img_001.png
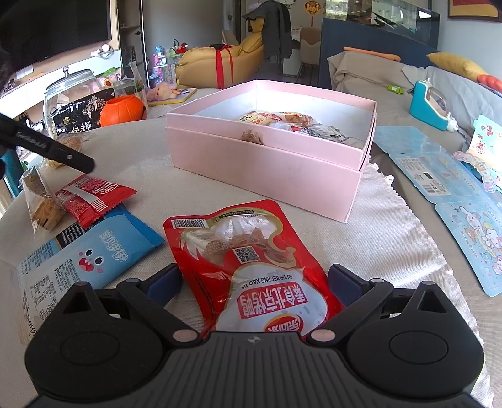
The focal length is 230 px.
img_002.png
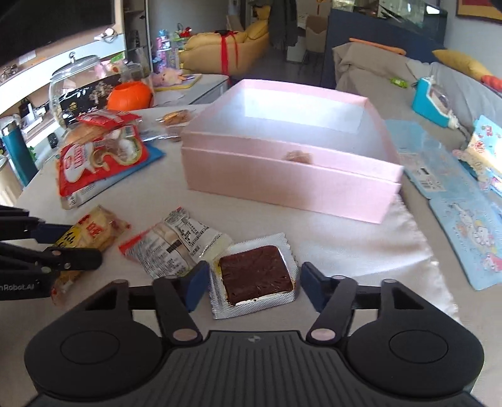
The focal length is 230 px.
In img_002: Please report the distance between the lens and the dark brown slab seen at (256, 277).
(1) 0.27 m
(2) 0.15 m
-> 2
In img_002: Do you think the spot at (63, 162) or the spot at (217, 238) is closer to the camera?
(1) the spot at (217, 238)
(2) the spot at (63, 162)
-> 1
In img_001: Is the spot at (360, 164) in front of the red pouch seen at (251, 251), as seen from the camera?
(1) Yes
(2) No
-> 2
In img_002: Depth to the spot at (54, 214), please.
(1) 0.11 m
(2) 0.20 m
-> 2
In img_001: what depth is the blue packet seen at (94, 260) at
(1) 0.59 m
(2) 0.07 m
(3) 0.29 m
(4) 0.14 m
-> 4
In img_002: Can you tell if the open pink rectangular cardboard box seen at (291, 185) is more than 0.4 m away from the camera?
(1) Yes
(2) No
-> 2
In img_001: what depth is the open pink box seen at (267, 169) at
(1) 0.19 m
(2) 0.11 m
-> 1
